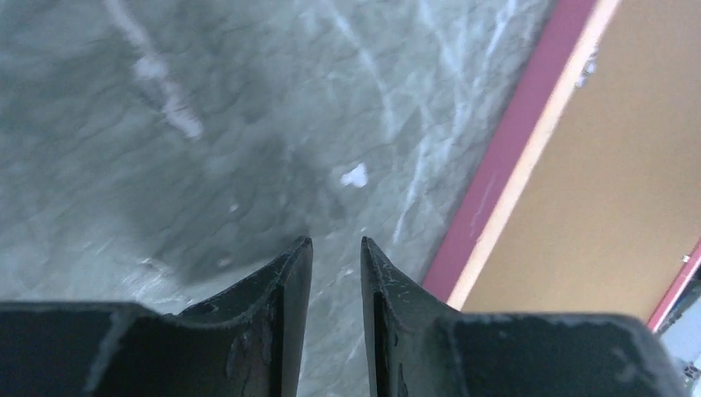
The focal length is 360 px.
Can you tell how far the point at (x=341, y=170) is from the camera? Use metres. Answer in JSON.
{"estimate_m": 0.147}
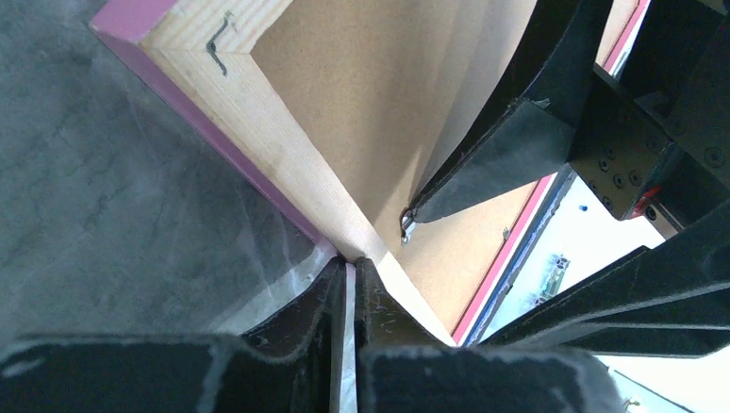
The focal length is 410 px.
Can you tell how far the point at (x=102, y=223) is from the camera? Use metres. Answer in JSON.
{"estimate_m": 0.089}
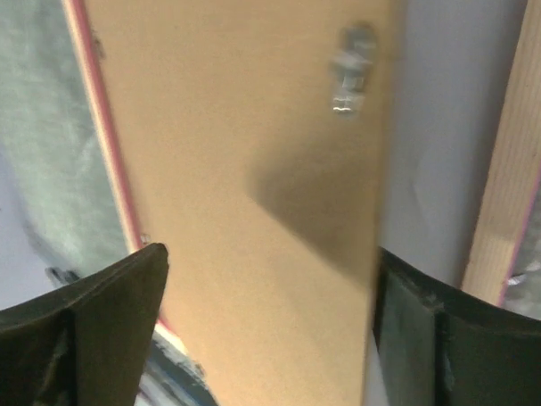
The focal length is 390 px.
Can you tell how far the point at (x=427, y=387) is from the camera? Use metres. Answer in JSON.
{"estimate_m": 0.083}
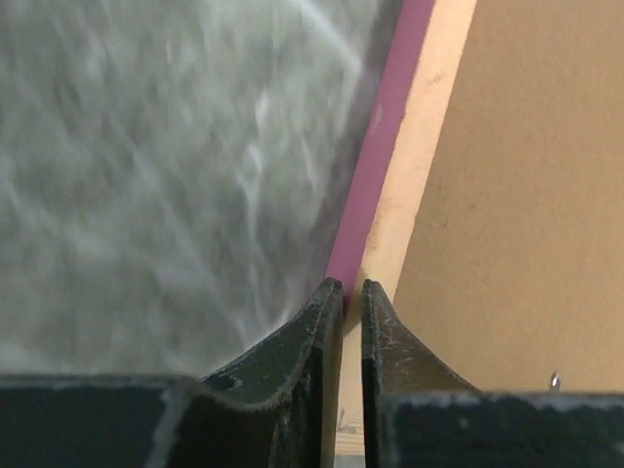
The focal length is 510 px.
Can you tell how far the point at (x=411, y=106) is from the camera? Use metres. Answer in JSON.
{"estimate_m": 0.157}
